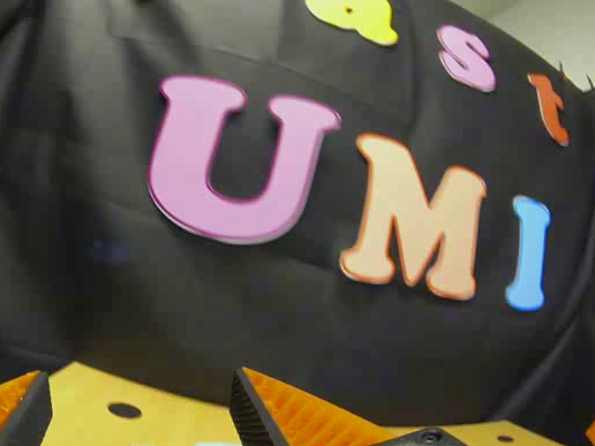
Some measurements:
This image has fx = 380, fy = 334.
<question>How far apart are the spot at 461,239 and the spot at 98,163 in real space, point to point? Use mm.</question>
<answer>approximately 755 millimetres</answer>
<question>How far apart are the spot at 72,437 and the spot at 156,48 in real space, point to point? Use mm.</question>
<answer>approximately 850 millimetres</answer>
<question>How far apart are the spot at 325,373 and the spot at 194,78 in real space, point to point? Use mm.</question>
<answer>approximately 700 millimetres</answer>
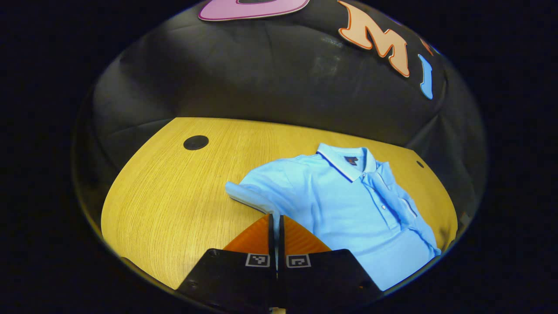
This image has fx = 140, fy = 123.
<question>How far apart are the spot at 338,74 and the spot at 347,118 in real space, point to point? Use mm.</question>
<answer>approximately 171 millimetres</answer>
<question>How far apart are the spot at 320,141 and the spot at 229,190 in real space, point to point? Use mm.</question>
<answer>approximately 286 millimetres</answer>
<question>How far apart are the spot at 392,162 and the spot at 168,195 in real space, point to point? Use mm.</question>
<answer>approximately 567 millimetres</answer>
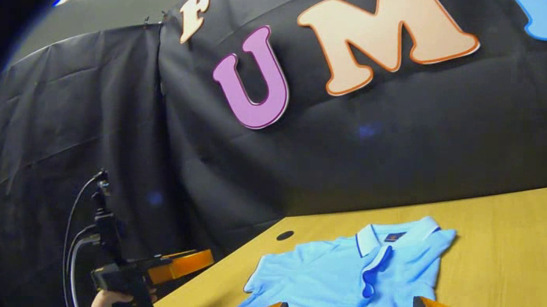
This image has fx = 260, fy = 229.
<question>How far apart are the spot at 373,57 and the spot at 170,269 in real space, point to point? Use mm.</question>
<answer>approximately 606 millimetres</answer>
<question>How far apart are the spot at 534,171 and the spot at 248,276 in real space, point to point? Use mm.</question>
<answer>approximately 714 millimetres</answer>
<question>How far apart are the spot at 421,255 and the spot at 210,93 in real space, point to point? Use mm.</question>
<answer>approximately 850 millimetres</answer>
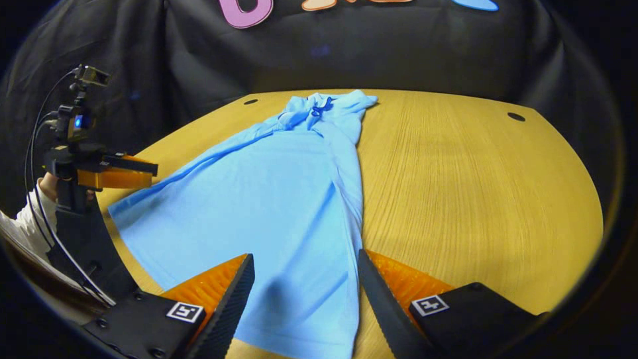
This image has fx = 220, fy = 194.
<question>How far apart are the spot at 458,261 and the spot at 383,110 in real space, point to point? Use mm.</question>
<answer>approximately 415 millimetres</answer>
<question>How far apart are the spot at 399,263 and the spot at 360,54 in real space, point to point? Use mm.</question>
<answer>approximately 699 millimetres</answer>
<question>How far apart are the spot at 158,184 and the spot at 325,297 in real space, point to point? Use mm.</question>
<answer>approximately 336 millimetres</answer>
